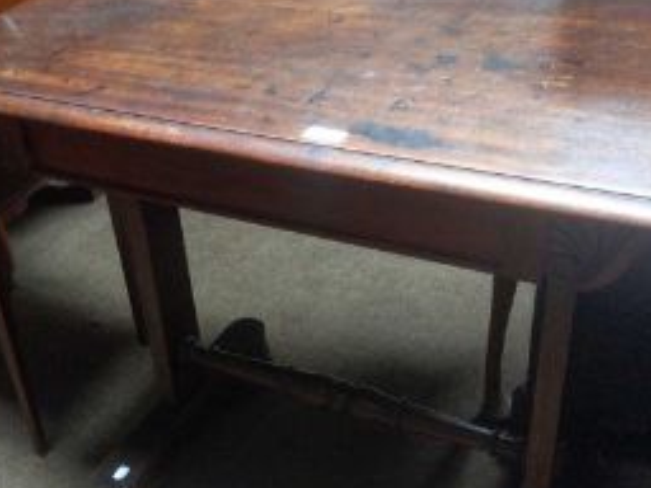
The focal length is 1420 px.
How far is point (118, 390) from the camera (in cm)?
238.8
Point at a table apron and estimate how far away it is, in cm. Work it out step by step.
Pixel: (303, 202)
Endpoints: (29, 141), (542, 247)
Size in the image = sqrt((542 - 29)**2 + (247 - 141)**2) = 524 px
Actual size ~ 60.1 cm
Depth = focal length * actual size / size in the image = 1420 * 60.1 / 524 = 162.9 cm
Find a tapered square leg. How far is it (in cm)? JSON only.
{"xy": [3, 316], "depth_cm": 208.2}
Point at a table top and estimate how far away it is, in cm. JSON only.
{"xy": [413, 85], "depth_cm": 154.2}
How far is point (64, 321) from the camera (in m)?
2.59
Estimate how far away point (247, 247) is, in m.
2.75
